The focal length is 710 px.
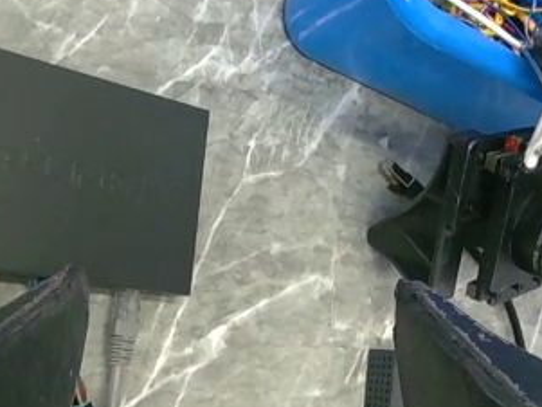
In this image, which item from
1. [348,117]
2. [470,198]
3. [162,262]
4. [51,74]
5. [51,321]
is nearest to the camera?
[51,321]

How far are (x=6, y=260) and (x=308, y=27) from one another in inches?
8.68

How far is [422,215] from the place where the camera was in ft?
1.37

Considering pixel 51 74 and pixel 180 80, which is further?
pixel 180 80

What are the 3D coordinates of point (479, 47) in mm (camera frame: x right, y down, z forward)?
(106, -79, 357)

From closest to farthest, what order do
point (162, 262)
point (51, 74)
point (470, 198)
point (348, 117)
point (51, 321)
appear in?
point (51, 321), point (51, 74), point (162, 262), point (470, 198), point (348, 117)

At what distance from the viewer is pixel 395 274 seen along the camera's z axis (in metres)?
0.48

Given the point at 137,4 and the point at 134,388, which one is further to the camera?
the point at 137,4

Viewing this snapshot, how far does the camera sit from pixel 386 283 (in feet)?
1.56

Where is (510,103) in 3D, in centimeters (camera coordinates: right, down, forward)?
(14.9, -6.2, 43.8)

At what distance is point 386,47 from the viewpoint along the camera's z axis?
0.40 m

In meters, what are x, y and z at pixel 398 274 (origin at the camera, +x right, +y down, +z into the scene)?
(0.087, 0.049, 0.482)

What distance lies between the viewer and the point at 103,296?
1.173ft

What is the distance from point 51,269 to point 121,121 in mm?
80

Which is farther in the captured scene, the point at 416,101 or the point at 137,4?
the point at 416,101

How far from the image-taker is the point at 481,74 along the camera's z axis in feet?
1.32

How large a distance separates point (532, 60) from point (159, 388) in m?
0.26

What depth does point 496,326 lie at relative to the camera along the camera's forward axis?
53.6 centimetres

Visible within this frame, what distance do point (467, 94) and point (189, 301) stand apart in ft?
0.71

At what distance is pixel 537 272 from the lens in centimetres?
37.6

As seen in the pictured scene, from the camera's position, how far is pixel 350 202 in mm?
465

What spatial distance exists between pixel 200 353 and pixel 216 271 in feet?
0.15

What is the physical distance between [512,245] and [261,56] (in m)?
0.19
